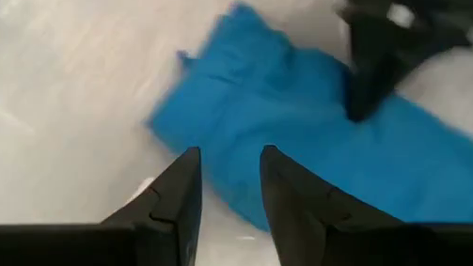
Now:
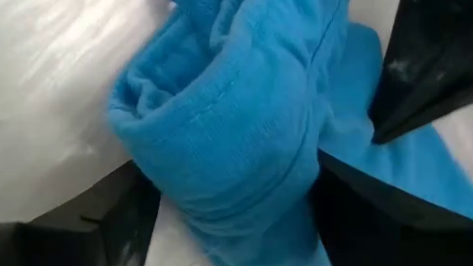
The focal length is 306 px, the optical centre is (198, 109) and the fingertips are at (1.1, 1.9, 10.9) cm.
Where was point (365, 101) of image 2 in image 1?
[329, 93]
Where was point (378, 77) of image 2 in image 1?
[339, 75]
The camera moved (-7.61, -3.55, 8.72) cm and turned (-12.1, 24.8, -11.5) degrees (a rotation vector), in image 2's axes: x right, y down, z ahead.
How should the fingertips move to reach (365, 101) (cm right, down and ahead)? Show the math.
In image 1: (329, 93)
Lens distortion: small
Corrected for the turn = (329, 93) rotated by (12.1, -24.8, 11.5) degrees = (198, 42)
Disparity in x = 198 − 365 = -167 px
Pixels from centre = 198 − 198 = 0 px
Depth = (focal length × move right − pixels from centre × move ahead) ÷ disparity = (306 × (-7.61) − 0 × 8.72) ÷ (-167) = (-2328.66 − 0) ÷ (-167) = -2328.66 ÷ (-167) = 13.9 cm
Right of the camera = (x − centre x) × depth ÷ focal length = (365 − 198) × 13.9 ÷ 306 = 7.6 cm
Down from the camera = (y − centre y) × depth ÷ focal length = (101 − 109) × 13.9 ÷ 306 = -0.4 cm
From the fingertips = (right, down, depth) − fingertips = (7.6, -0.4, 13.9) − (1.1, 1.9, 10.9) = (6.5, -2.3, 3.0) cm
If I closed now, would that point be between the fingertips? no
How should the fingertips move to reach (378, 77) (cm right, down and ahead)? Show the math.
In image 1: (339, 75)
Lens distortion: small
Corrected for the turn = (339, 75) rotated by (12.1, -24.8, 11.5) degrees = (210, 28)
Disparity in x = 210 − 378 = -168 px
Pixels from centre = 210 − 198 = 12 px
Depth = (focal length × move right − pixels from centre × move ahead) ÷ disparity = (306 × (-7.61) − 12 × 8.72) ÷ (-168) = (-2328.66 − 104.64) ÷ (-168) = -2433.3 ÷ (-168) = 14.5 cm
Right of the camera = (x − centre x) × depth ÷ focal length = (378 − 198) × 14.5 ÷ 306 = 8.5 cm
Down from the camera = (y − centre y) × depth ÷ focal length = (77 − 109) × 14.5 ÷ 306 = -1.5 cm
From the fingertips = (right, down, depth) − fingertips = (8.5, -1.5, 14.5) − (1.1, 1.9, 10.9) = (7.4, -3.4, 3.6) cm
If I closed now, would that point be between the fingertips? no
